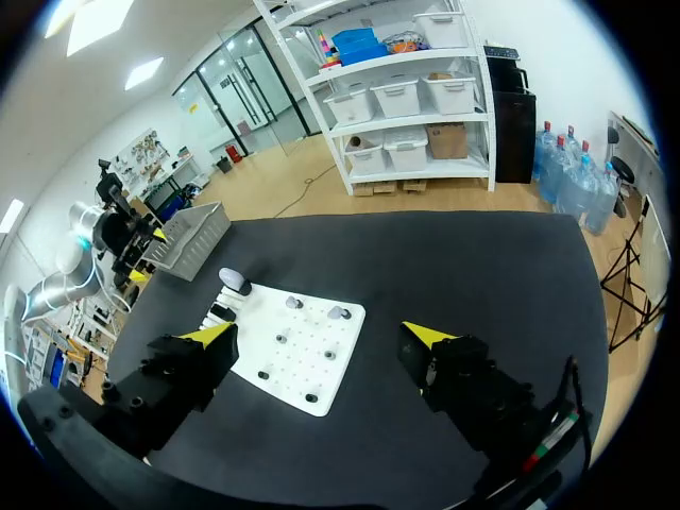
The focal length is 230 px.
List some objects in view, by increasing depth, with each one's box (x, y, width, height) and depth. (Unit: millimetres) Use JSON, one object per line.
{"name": "white pegboard", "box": [216, 284, 150, 132], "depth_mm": 284}
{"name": "gray plastic basket", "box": [141, 202, 90, 80], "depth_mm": 506}
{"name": "white plastic bin", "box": [423, 74, 52, 41], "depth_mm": 890}
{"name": "white plastic bin", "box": [371, 74, 50, 44], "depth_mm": 1088}
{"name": "white metal shelf", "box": [329, 105, 160, 32], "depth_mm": 1092}
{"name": "white plastic bin", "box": [323, 83, 51, 41], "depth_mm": 1251}
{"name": "white metal shelf", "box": [350, 148, 139, 36], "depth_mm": 1274}
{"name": "cardboard box", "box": [427, 122, 41, 37], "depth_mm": 1302}
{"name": "white plastic bin", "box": [384, 125, 44, 47], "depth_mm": 1337}
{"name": "white plastic bin", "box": [344, 140, 43, 35], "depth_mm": 1532}
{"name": "cardboard box", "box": [403, 180, 24, 12], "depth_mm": 1567}

